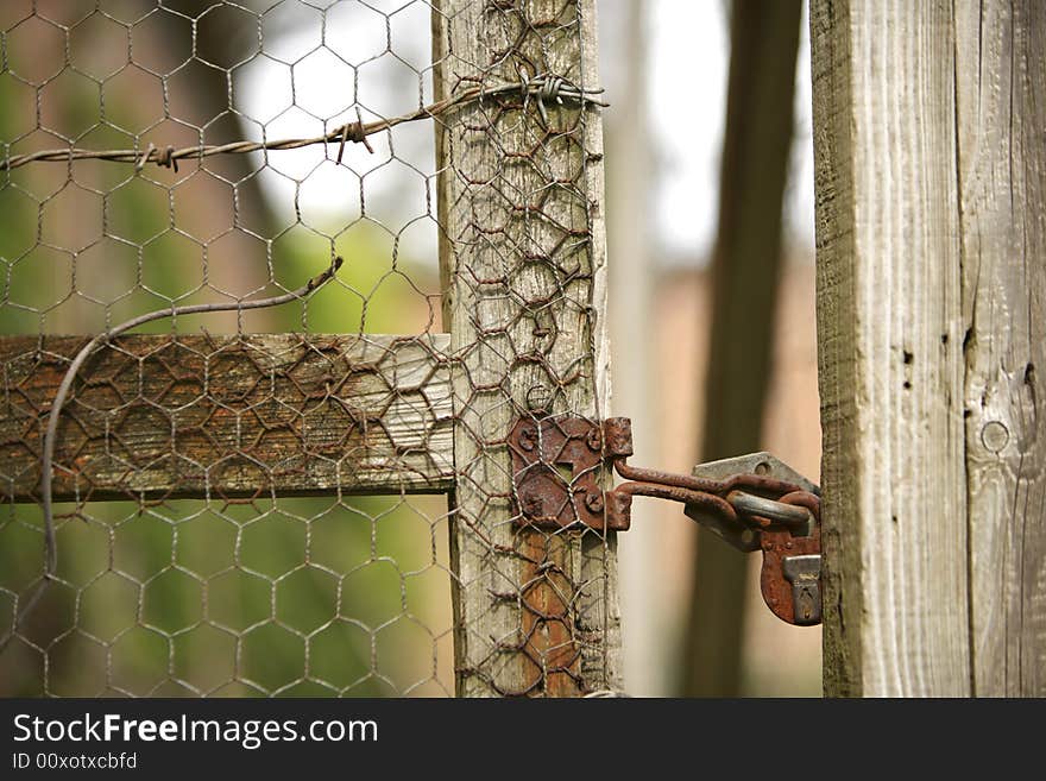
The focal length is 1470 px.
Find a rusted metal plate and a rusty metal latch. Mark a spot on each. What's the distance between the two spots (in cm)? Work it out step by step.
Rusted metal plate: at (561, 474), depth ≈ 67.9 cm
Rusty metal latch: at (706, 497), depth ≈ 69.2 cm
Gap in the image plane ≈ 7.0 cm
Depth gap = 69.2 − 67.9 = 1.3 cm
Total distance = √(gap in the image plane² + depth gap²) = √(7.0² + 1.3²) = 7.1 cm
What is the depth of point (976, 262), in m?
0.639
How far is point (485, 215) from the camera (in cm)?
68.1
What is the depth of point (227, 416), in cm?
66.3
